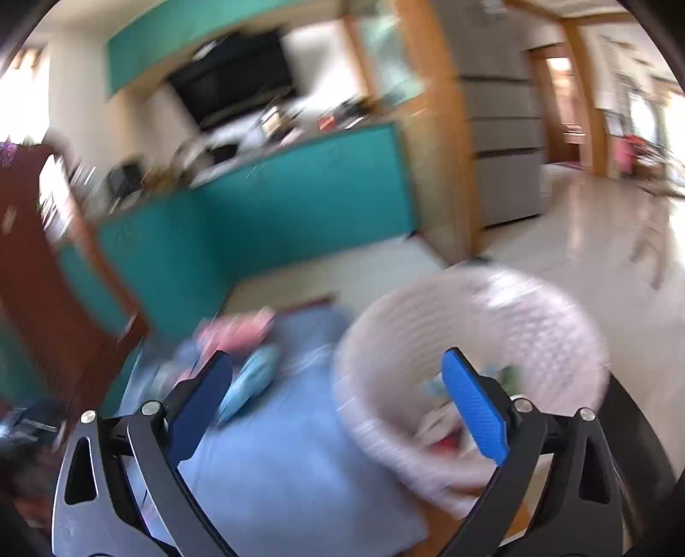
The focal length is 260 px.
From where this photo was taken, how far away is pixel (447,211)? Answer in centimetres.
109.6 cm
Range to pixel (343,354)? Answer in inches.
10.5 in
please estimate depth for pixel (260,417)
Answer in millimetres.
268 mm
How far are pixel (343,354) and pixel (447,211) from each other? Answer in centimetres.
103.3 cm
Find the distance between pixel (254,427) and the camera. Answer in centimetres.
25.6 cm
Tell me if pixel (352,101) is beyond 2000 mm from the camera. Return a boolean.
False
